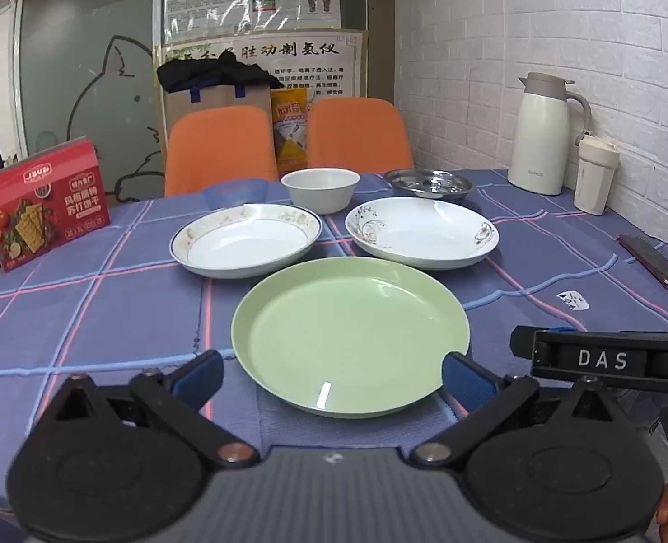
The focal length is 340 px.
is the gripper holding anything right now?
No, the jaws are open and don't appear to be gripping anything.
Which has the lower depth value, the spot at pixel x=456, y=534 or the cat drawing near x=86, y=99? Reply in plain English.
The spot at pixel x=456, y=534 is closest.
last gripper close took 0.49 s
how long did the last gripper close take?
0.49 s
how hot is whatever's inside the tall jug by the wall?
Can't tell from a photo, the jug is closed and temperature doesn't show.
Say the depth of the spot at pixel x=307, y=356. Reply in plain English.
I'd say 243 millimetres.
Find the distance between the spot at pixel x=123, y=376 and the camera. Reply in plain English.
Close to 217 millimetres.
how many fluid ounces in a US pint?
A US pint is 16 US fluid ounces.
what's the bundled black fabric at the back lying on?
a cardboard box
